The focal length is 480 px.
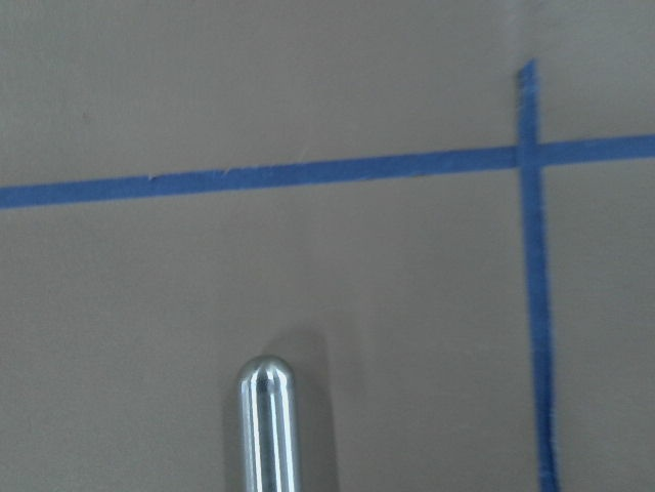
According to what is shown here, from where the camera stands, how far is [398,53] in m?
0.212

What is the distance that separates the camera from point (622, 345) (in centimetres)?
20.5

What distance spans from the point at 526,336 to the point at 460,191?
2.74 inches

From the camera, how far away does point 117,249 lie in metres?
0.216

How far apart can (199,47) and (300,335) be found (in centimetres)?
13.8

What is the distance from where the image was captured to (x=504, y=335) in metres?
0.208

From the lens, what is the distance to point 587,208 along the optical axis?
0.207 m

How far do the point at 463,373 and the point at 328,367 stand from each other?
0.059 m

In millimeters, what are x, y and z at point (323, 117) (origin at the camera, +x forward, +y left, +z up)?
(213, 2, 59)

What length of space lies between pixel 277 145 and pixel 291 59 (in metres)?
0.039

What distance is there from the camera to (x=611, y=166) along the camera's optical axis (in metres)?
0.207

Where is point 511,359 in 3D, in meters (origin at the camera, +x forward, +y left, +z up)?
(0.207, -0.080, -0.048)

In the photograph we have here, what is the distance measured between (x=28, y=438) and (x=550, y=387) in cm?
23.5

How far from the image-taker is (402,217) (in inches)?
8.29

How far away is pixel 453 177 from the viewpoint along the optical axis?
0.210m

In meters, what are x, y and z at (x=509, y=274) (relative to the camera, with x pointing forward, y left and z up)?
(0.208, -0.079, -0.011)

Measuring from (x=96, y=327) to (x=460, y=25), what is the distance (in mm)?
211

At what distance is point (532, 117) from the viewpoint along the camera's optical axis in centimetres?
20.8
